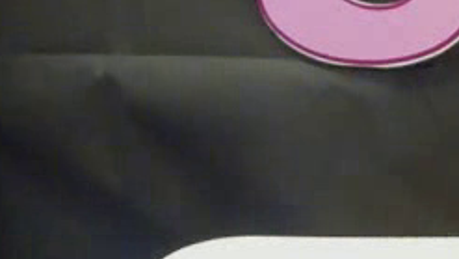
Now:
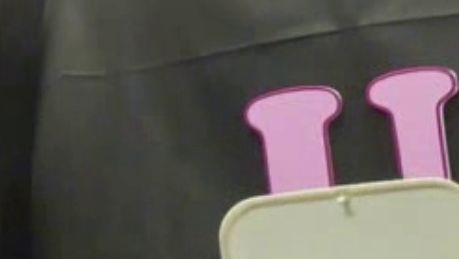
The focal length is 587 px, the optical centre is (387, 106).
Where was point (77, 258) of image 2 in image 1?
[20, 40]
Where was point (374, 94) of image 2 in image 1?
out of view
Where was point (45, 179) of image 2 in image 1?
out of view
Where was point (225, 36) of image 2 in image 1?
out of view
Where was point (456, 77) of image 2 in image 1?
out of view
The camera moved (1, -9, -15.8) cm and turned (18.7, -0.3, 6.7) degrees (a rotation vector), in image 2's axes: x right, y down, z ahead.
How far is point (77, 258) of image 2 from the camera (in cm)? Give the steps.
In image 1: (20, 40)
Lens distortion: too large to triangulate
Estimated depth: about 85.0 cm
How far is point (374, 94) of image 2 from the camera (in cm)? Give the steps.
In image 1: out of view, so can't triangulate
Estimated depth: about 82.5 cm
